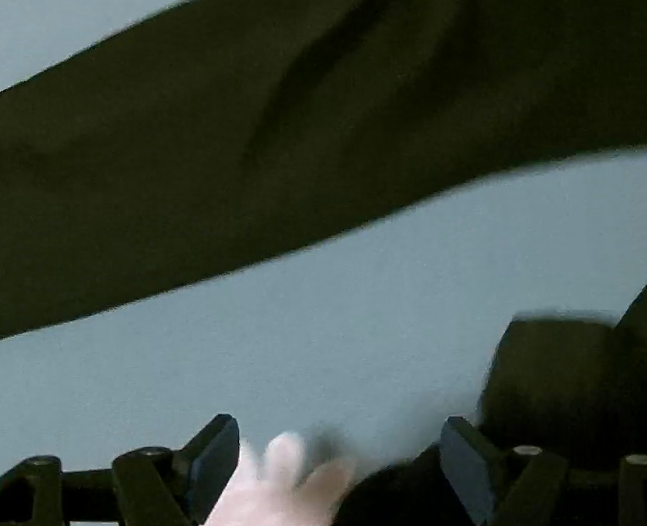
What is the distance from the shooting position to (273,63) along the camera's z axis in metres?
0.309

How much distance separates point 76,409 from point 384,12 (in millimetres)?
312

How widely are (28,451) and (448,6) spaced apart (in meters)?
0.388

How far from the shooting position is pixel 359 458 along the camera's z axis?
241mm

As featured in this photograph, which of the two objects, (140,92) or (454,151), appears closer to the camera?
(454,151)

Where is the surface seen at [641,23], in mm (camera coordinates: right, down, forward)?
(227, -180, 292)

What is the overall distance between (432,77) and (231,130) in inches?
4.89

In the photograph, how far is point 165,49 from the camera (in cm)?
32.4

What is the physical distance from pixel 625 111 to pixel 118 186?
12.57 inches

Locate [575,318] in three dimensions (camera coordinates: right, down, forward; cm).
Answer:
(13.3, 2.7, 24.8)

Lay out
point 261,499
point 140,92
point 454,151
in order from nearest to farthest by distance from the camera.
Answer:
1. point 261,499
2. point 454,151
3. point 140,92

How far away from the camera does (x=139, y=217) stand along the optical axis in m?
0.287

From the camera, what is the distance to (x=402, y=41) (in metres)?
0.304

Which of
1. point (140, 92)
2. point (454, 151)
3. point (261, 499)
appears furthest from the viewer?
point (140, 92)

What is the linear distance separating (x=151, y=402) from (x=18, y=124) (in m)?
0.230

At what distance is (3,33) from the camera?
14.56 inches

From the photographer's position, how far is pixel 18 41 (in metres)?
0.361

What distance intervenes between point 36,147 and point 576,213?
0.349 metres

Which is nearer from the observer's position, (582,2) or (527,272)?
(527,272)

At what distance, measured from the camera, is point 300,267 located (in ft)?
0.897

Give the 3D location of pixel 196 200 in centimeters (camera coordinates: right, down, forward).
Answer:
(-7.2, -3.6, 28.6)

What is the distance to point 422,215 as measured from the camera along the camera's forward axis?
0.902ft

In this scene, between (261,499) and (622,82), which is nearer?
(261,499)
